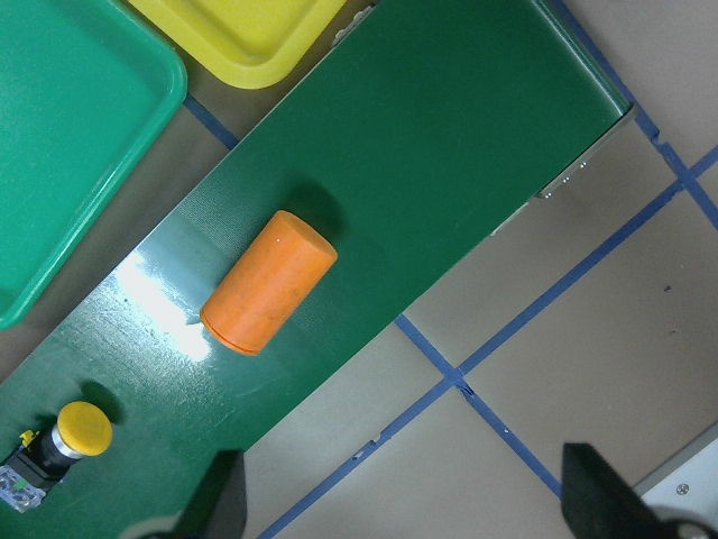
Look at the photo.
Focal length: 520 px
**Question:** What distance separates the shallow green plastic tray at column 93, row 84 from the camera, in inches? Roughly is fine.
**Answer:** The shallow green plastic tray at column 93, row 84 sits about 15 inches away.

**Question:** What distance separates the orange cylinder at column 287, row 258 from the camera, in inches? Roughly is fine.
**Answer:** The orange cylinder at column 287, row 258 sits about 12 inches away.

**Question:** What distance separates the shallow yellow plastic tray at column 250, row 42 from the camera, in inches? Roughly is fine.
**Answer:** The shallow yellow plastic tray at column 250, row 42 sits about 14 inches away.

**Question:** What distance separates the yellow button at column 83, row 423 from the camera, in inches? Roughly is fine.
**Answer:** The yellow button at column 83, row 423 sits about 14 inches away.

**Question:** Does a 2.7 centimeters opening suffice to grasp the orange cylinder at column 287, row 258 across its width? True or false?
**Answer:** false

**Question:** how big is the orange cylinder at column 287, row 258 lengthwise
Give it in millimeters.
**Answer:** About 91 millimeters.

